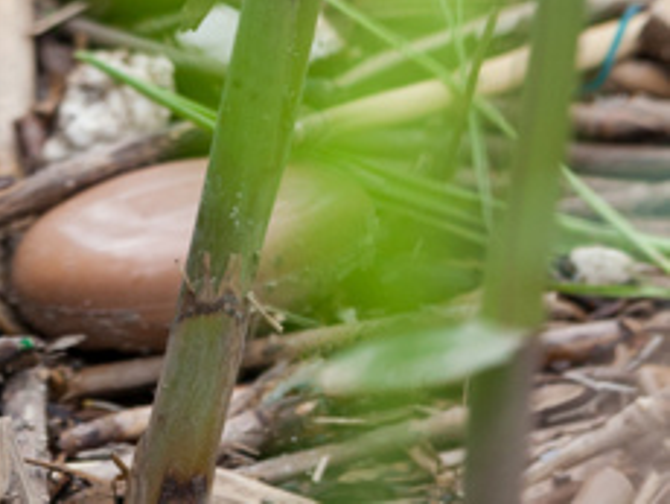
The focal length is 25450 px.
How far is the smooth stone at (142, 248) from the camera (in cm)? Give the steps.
Edge pixels: (15, 301), (366, 192)
Actual size ≈ 6.6 cm
Size in pixels = √((366 − 15)² + (301 − 192)²) = 368 px
Depth = focal length × actual size / size in pixels = 25450 × 6.6 / 368 = 456.4 cm
